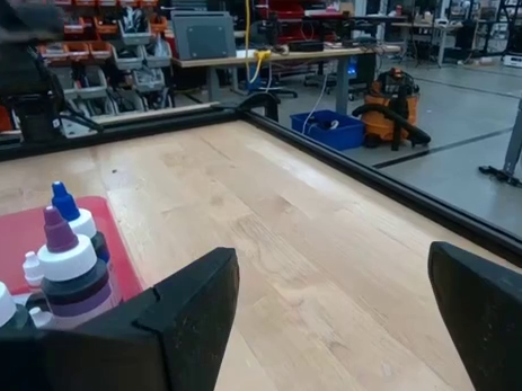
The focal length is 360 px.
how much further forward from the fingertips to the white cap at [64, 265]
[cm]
8.6
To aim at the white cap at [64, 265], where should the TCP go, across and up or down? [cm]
14.9 left, then 5.9 down
